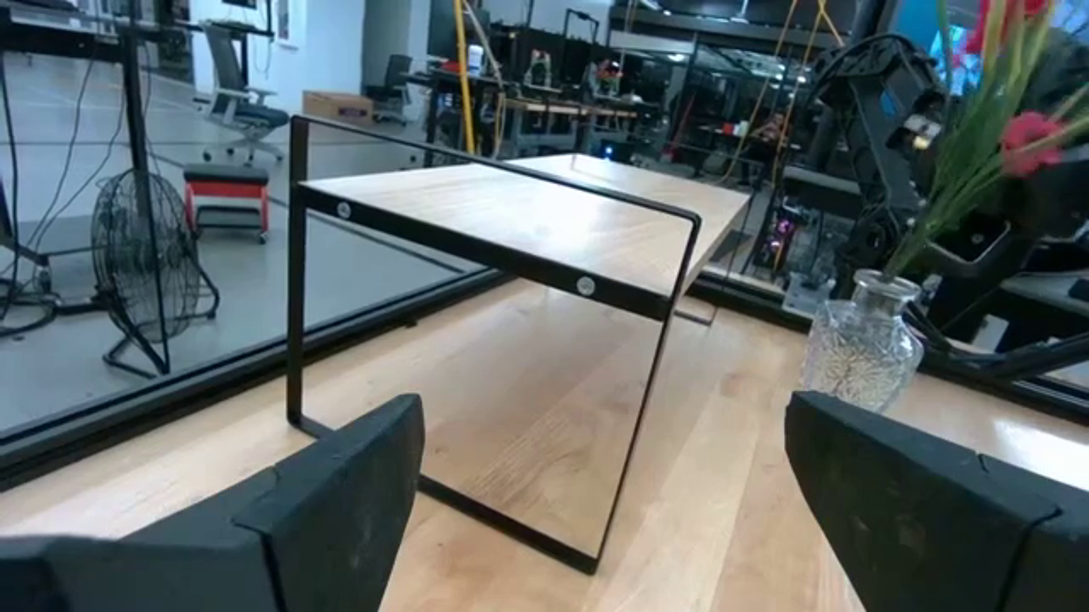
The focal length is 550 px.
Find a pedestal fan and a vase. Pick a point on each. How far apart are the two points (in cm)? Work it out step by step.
Pedestal fan: pixel (148, 272), depth ≈ 156.1 cm
Vase: pixel (863, 349), depth ≈ 38.0 cm
Gap across the image ≈ 137.1 cm
Depth gap = 156.1 - 38.0 = 118.1 cm
Total distance = √(gap across the image² + depth gap²) = √(137.1² + 118.1²) = 181.0 cm
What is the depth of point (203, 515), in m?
0.06
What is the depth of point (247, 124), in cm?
350.5
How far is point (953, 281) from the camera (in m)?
0.89
